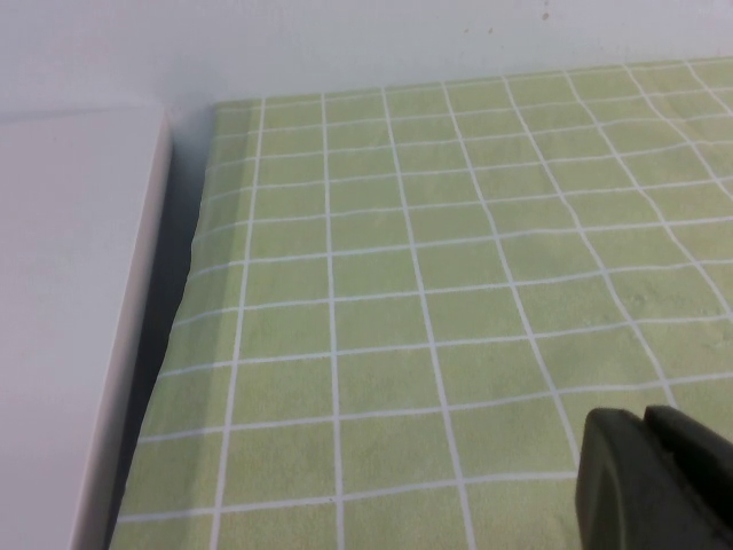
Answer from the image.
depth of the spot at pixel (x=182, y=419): 33.0 centimeters
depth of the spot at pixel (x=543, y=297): 38.2 centimeters
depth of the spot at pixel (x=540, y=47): 60.2 centimeters
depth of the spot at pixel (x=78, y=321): 39.2 centimeters
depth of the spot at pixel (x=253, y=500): 29.4 centimeters
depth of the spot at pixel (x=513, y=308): 37.6 centimeters
